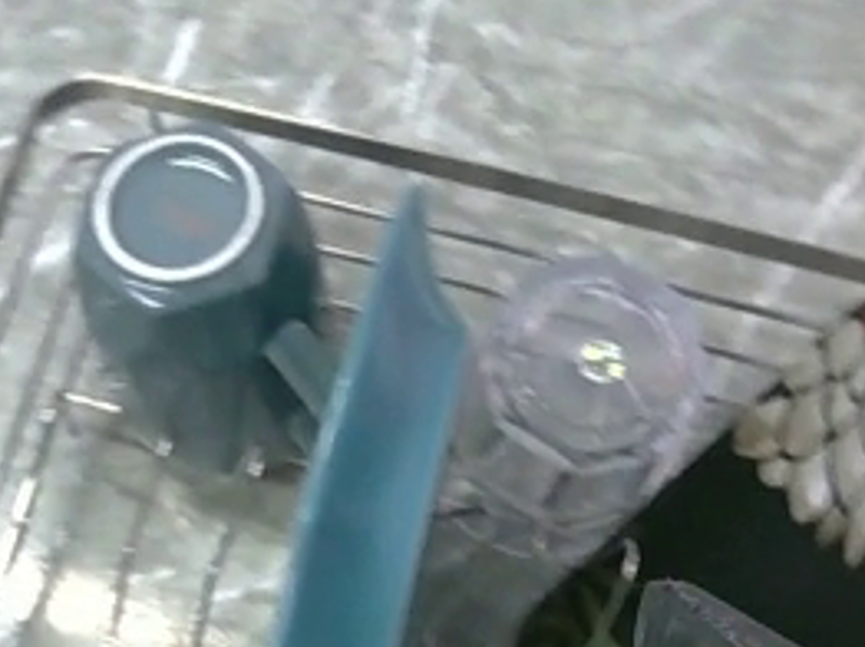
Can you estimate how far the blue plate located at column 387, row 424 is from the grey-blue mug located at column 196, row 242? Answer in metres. 0.11 m
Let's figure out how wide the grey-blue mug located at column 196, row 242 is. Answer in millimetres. 68 mm
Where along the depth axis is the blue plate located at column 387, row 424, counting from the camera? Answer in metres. 0.28 m
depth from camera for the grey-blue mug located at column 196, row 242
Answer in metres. 0.36 m
